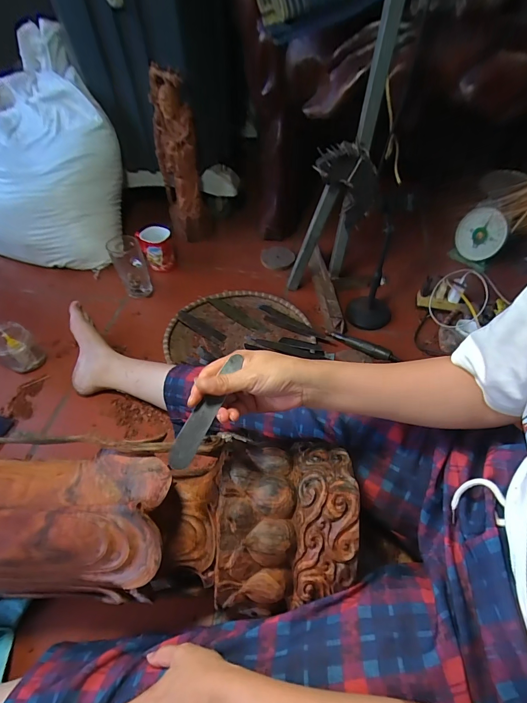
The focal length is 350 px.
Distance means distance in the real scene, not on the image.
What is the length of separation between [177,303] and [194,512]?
0.68 metres

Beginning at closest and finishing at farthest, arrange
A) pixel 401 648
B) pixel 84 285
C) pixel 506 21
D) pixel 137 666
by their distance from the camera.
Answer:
pixel 401 648 → pixel 137 666 → pixel 506 21 → pixel 84 285

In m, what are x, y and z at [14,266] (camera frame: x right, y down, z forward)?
(-0.691, -0.211, 1.074)

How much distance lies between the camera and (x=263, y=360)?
356 mm

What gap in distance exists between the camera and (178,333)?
85.3 centimetres

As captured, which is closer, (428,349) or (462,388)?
(462,388)

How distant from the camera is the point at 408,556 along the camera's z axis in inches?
16.87

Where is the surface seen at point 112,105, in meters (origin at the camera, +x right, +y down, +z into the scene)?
(-0.402, -0.639, 1.116)

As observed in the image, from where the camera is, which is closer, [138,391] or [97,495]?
[97,495]

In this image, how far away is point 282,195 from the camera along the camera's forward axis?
48.43 inches

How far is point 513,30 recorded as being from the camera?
0.74 meters

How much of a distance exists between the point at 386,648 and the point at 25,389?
79.7cm

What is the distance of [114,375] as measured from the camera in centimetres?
70.6

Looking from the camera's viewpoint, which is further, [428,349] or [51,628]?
[428,349]

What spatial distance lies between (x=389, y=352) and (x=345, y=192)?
0.34 metres

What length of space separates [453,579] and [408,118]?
87.9cm

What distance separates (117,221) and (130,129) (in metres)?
0.28

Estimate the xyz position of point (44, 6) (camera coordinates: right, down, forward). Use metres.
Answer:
(-0.505, -0.774, 1.012)

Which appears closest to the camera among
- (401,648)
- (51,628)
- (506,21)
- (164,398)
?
(401,648)

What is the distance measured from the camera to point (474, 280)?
0.84 metres

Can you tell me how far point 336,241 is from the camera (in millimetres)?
888

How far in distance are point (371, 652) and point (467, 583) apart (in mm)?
125

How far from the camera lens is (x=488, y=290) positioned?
804 millimetres
